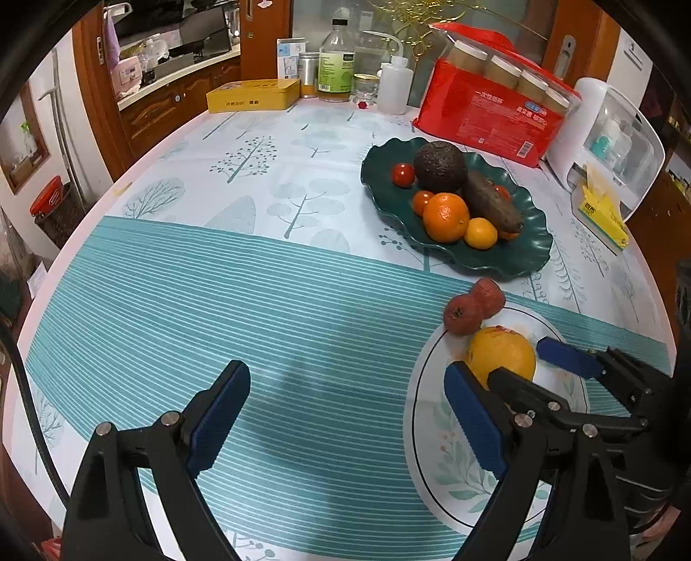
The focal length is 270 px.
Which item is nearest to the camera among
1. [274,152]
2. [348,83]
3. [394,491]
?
[394,491]

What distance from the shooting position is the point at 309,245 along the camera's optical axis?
228 millimetres

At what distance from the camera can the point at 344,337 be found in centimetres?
18.6

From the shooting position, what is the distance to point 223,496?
0.117 m

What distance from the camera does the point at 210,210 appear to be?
0.244 m

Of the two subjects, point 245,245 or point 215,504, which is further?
point 245,245

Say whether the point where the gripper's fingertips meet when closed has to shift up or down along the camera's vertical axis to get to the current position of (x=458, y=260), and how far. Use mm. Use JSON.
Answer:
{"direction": "up", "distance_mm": 61}

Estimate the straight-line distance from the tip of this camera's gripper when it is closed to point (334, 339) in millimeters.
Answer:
54

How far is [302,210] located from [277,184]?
0.055m

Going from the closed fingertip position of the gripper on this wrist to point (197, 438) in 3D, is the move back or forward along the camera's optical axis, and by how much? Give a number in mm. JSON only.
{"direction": "back", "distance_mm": 68}

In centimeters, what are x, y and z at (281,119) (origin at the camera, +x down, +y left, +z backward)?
(-30.4, 10.9, -38.5)

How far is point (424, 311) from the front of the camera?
0.202m

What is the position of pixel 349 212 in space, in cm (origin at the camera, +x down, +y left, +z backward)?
(-8.0, -0.5, -25.6)

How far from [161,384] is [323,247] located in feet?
0.570

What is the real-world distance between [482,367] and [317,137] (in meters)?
0.364

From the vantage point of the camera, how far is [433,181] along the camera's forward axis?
25.0 cm

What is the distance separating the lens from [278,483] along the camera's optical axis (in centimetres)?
12.8

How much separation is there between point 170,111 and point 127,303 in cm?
142.2

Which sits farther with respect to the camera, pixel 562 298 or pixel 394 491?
pixel 562 298

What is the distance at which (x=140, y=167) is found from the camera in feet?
0.974

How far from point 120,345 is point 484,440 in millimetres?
248

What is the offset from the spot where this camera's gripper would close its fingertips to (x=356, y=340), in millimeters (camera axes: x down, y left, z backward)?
(-1, -9, -55)

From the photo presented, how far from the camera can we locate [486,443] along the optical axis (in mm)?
68

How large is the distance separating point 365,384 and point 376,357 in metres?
0.021

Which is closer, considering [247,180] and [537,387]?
[537,387]

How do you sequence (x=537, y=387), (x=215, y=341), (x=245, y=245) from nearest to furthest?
(x=537, y=387), (x=215, y=341), (x=245, y=245)

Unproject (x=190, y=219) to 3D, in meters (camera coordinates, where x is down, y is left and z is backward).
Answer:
(-0.076, 0.160, -0.236)
